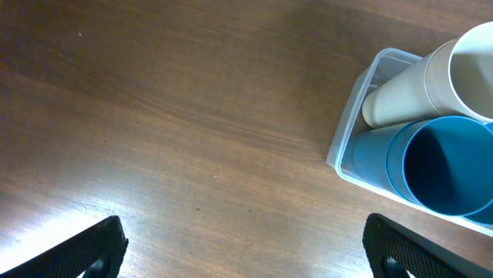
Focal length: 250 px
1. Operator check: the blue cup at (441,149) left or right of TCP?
right
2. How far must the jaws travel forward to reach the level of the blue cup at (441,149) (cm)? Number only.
18
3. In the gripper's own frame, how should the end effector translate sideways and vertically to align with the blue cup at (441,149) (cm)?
22 right, then 6 down
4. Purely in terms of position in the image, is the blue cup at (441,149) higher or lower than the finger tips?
higher
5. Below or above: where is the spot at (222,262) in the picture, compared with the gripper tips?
below
